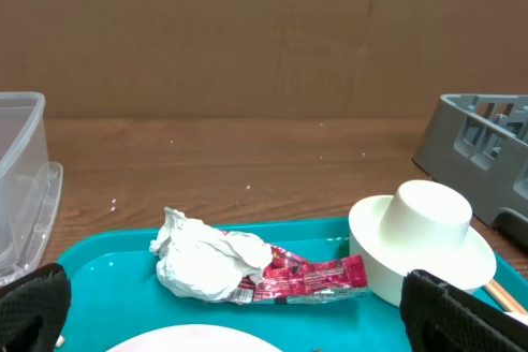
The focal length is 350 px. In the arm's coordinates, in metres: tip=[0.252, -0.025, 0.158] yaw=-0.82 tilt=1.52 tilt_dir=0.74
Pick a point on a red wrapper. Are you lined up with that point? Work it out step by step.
Red wrapper: at (302, 281)
Going straight down, the gripper lands: below the image
Gap right in the image ≈ 0.065 m
Gap up in the image ≈ 0.131 m
Image right, in the arm's axes = (cos(yaw), sin(yaw)) = (cos(-0.82), sin(-0.82)) = (0.682, -0.731)
Image up, in the arm's axes = (-sin(yaw), cos(yaw)) = (0.731, 0.682)
Move = gap right × image right + gap up × image up = 0.065 × (0.682, -0.731) + 0.131 × (0.731, 0.682) = (0.140, 0.042) m
Target = tip + move = (0.252, -0.025) + (0.140, 0.042) = (0.392, 0.017) m
Length of the move = √(0.140² + 0.042²) = 0.146 m
Lined up (within 0.02 m)? 0.146 ≥ 0.02, so no
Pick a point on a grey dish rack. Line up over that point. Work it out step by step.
Grey dish rack: at (499, 147)
Going straight down, the gripper lands: below the image
Gap right in the image ≈ 0.315 m
Gap up in the image ≈ 0.294 m
Image right, in the arm's axes = (cos(yaw), sin(yaw)) = (cos(-0.82), sin(-0.82)) = (0.682, -0.731)
Image up, in the arm's axes = (-sin(yaw), cos(yaw)) = (0.731, 0.682)
Move = gap right × image right + gap up × image up = 0.315 × (0.682, -0.731) + 0.294 × (0.731, 0.682) = (0.430, -0.030) m
Target = tip + move = (0.252, -0.025) + (0.430, -0.030) = (0.682, -0.055) m
Length of the move = √(0.430² + (-0.030)²) = 0.431 m
Already lined up (within 0.02 m)? 0.431 ≥ 0.02, so no
